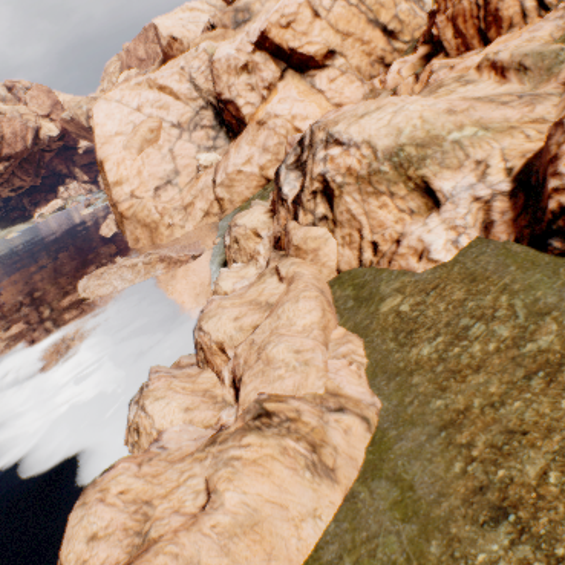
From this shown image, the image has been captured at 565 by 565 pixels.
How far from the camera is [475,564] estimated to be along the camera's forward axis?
12.0 m

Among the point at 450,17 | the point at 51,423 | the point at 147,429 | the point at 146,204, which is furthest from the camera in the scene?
the point at 146,204

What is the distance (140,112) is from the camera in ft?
209

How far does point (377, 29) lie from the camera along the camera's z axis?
58.6 meters

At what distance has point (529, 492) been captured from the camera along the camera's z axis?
12642 mm

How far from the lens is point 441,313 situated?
19.3m

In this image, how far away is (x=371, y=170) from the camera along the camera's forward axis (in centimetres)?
2453

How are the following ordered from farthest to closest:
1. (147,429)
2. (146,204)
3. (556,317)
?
(146,204) → (147,429) → (556,317)

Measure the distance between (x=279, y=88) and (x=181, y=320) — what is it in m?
36.0

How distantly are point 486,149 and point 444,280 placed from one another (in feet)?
20.4

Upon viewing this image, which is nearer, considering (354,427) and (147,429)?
(354,427)

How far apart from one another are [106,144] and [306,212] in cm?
4525

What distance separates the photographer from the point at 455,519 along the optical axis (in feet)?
42.6

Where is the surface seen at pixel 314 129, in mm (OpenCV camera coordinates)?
(1734, -8976, 28421)

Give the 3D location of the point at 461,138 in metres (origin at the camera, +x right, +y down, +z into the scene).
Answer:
(7.80, -6.54, 22.97)

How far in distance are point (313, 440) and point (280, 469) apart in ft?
5.08

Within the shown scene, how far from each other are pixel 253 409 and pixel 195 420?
640 centimetres

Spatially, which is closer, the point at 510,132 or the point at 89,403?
the point at 510,132

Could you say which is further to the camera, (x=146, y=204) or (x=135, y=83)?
(x=135, y=83)

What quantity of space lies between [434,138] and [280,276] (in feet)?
32.3

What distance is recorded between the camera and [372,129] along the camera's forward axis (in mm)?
25155

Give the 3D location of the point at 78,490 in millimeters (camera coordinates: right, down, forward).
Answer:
(-9190, 9254, 21697)

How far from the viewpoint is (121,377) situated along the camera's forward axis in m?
29.9
